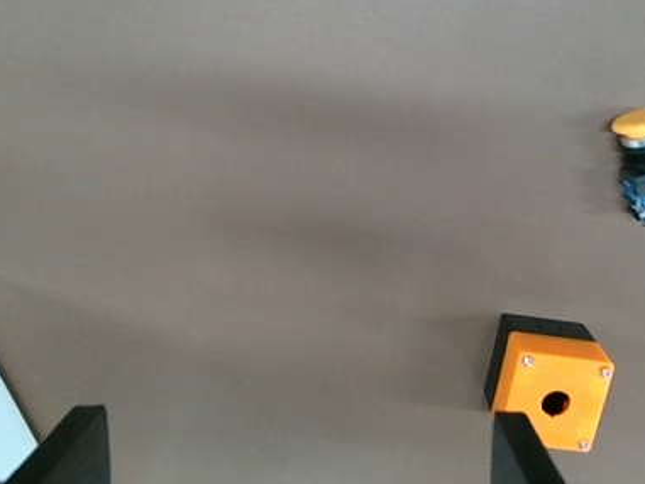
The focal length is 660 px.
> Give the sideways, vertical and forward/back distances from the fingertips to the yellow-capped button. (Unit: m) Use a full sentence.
Reaching the yellow-capped button means the fingers travel 0.219 metres right, 0.069 metres up and 0.311 metres forward.
